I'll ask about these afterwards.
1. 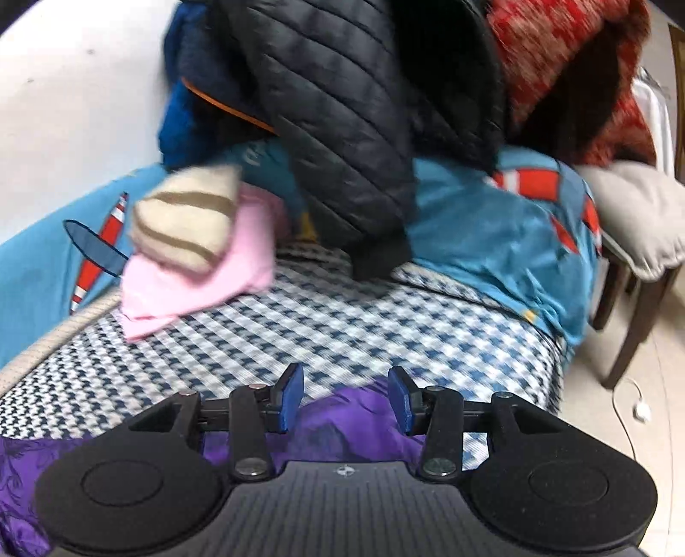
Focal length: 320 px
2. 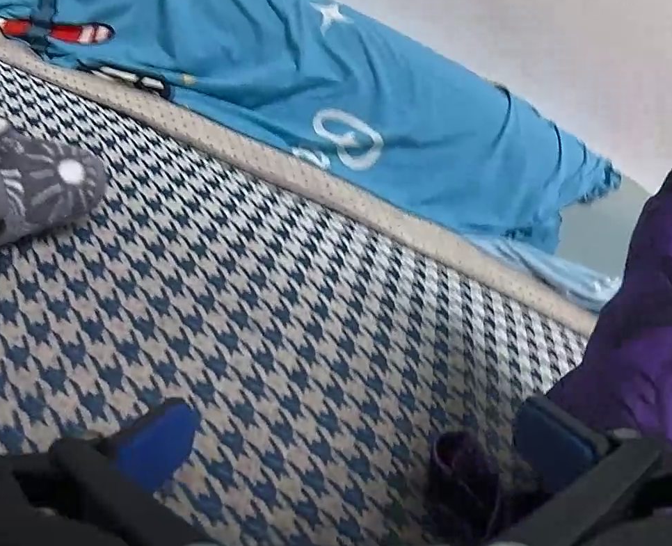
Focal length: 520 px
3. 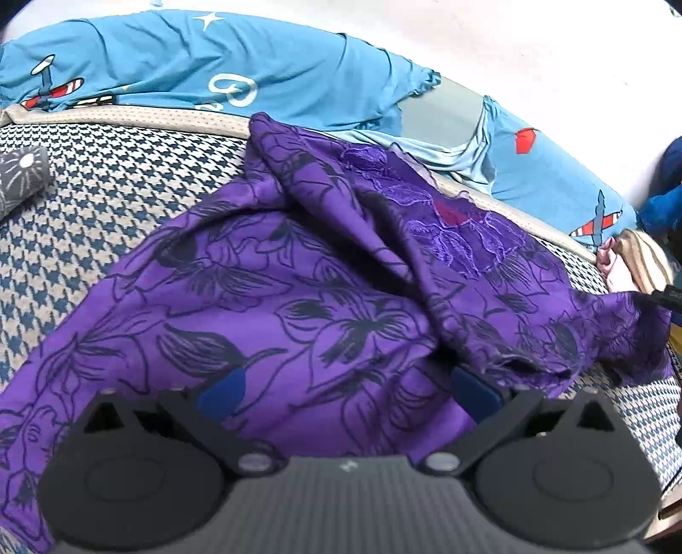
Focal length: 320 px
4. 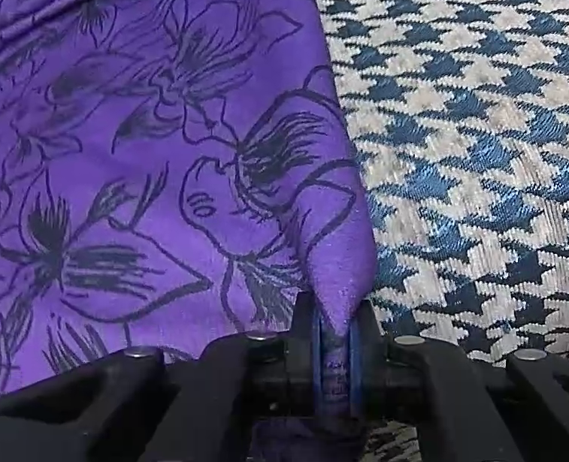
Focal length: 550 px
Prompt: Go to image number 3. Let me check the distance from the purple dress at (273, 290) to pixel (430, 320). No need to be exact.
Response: 112 millimeters

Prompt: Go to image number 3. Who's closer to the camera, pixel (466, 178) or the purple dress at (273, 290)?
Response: the purple dress at (273, 290)

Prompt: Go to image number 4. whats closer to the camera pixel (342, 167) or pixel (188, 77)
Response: pixel (342, 167)

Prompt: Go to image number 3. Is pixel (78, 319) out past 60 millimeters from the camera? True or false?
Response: true

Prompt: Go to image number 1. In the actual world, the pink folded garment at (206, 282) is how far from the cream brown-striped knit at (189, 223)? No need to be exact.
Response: 75 millimeters

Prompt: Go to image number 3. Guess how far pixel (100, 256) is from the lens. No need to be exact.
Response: 197 millimeters

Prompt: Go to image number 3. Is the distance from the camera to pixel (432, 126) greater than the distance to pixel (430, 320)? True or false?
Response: true

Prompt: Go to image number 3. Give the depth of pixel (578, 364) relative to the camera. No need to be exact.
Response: 249 millimeters

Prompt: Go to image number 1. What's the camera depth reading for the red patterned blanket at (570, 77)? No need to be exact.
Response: 240 millimeters

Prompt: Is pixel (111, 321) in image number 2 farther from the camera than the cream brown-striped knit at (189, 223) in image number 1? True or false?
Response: false

